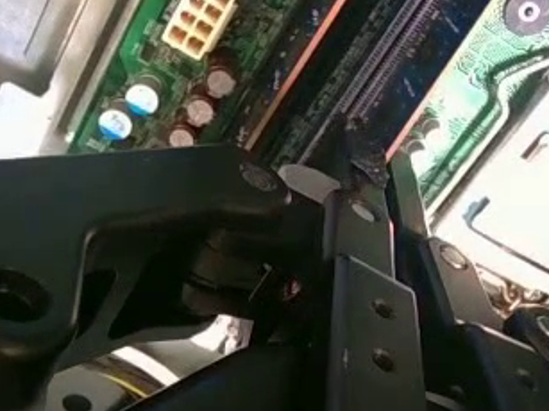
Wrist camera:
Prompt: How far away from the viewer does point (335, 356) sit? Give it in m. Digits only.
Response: 0.080

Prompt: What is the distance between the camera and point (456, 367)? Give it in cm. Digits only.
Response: 9.6

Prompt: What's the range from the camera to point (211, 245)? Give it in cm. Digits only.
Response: 10.4

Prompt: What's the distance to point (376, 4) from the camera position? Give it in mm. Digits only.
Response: 163

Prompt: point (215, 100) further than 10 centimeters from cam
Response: Yes.

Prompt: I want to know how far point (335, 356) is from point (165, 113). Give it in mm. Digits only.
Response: 113

